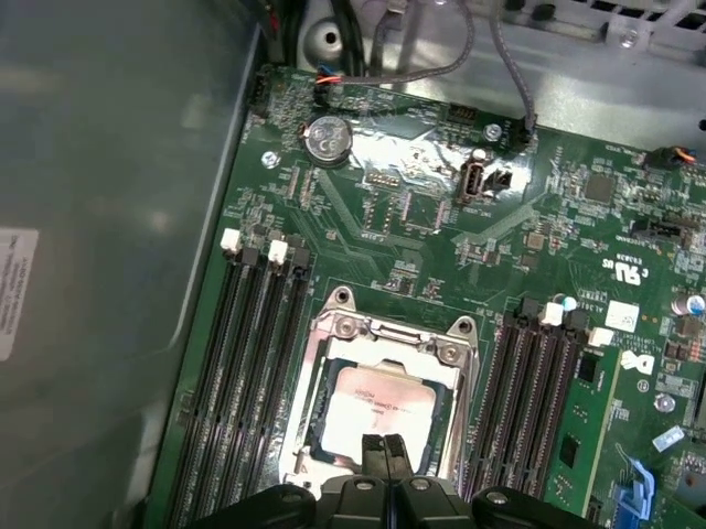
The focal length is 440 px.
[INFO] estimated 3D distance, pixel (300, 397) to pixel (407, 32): 0.181 metres
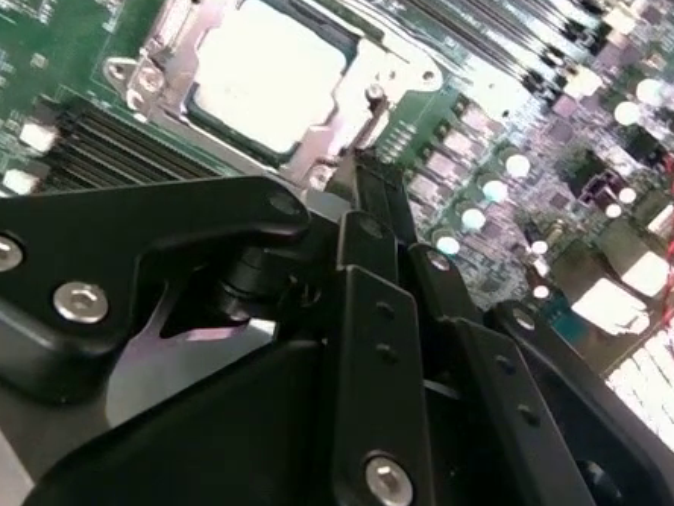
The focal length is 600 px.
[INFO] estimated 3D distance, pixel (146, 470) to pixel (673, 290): 0.214 metres
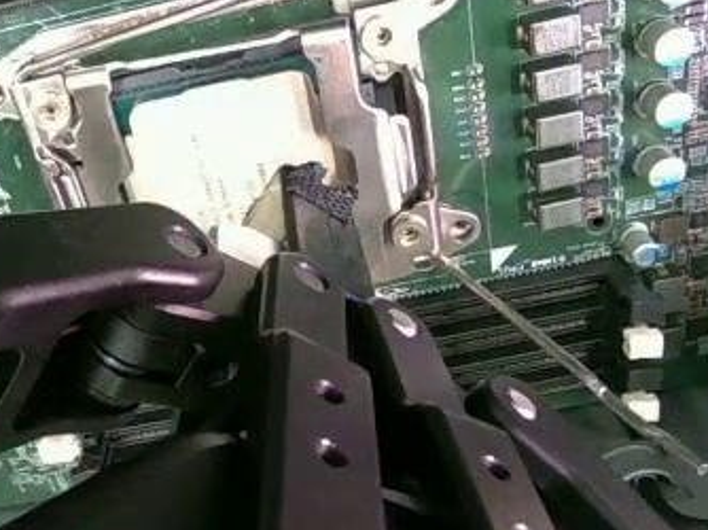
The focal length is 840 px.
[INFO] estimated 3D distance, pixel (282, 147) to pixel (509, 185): 0.055 metres
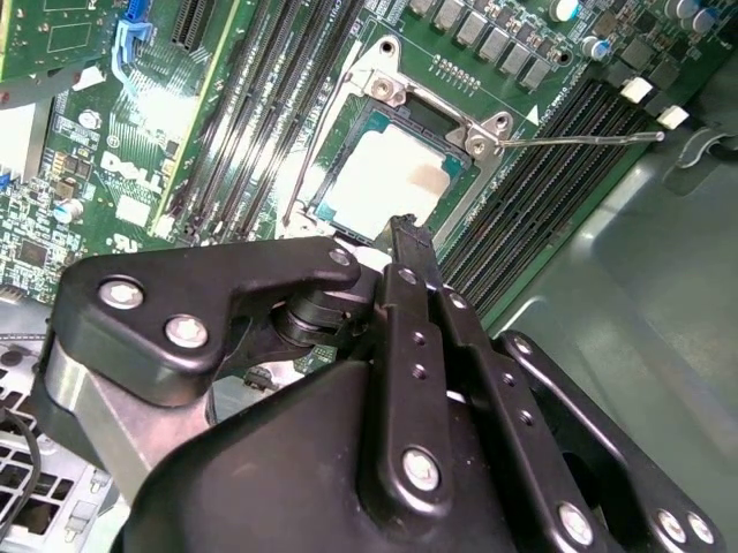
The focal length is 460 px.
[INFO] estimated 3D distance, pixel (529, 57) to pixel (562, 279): 0.101 metres
